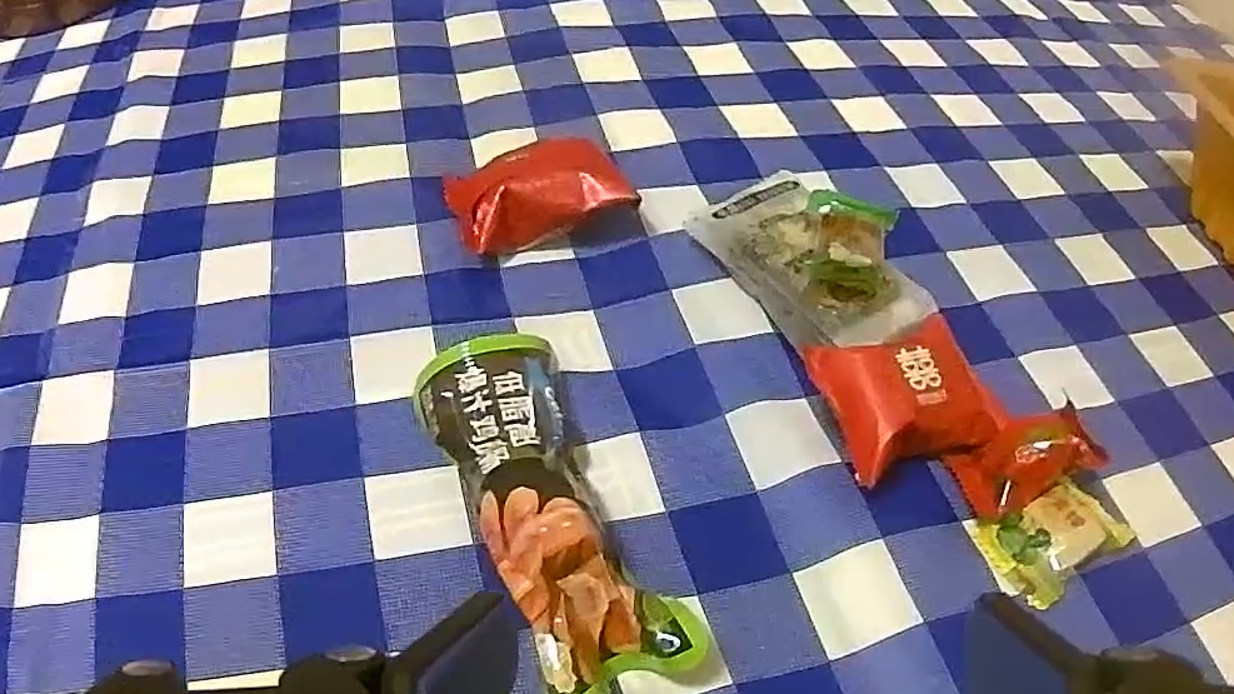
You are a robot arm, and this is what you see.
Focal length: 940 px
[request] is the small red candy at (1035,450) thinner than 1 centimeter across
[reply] Nope.
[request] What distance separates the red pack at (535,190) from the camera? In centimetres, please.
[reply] 32 centimeters.
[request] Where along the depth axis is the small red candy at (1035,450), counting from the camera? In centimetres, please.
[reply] 26 centimeters.
